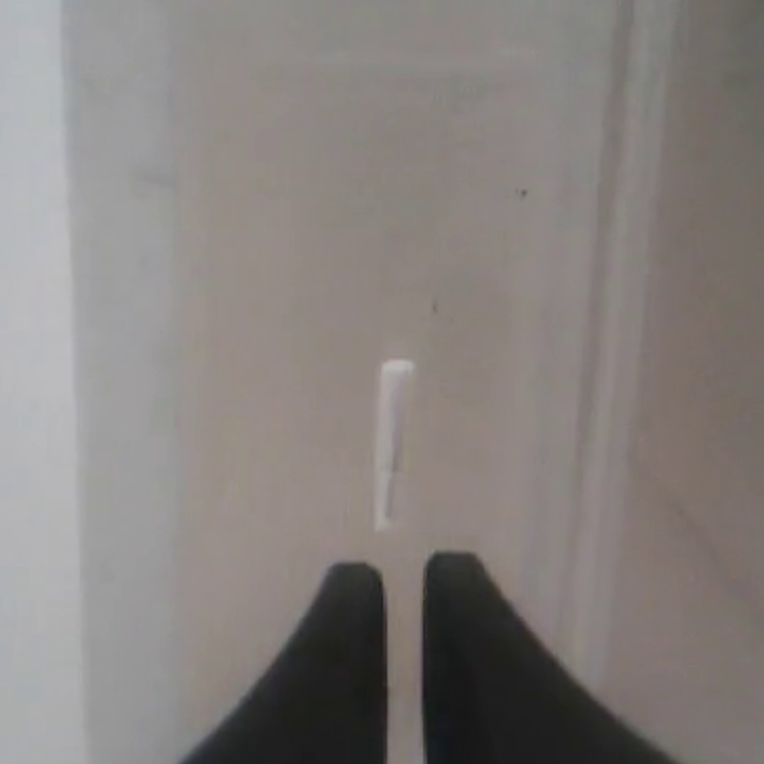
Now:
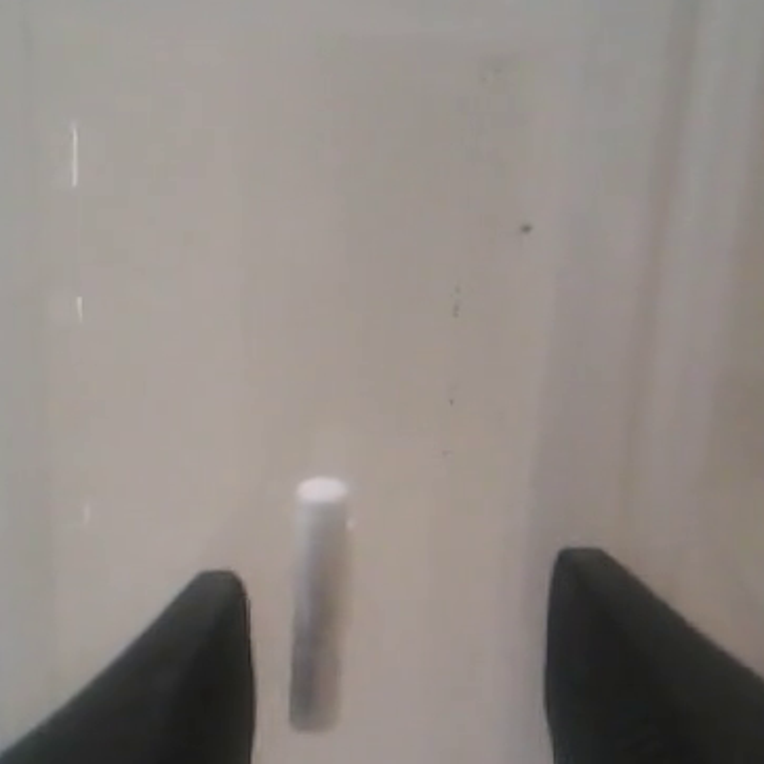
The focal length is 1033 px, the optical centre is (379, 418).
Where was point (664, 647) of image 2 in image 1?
on the gripper
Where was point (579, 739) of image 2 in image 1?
on the gripper
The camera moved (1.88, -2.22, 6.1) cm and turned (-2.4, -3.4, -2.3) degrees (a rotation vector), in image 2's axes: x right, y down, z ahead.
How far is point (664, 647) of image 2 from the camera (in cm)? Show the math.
In image 1: it moves with the camera, so can't triangulate
Depth by eye ≈ 9.4 cm
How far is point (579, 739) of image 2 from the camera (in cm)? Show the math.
In image 1: it moves with the camera, so can't triangulate
Depth by eye ≈ 9.4 cm
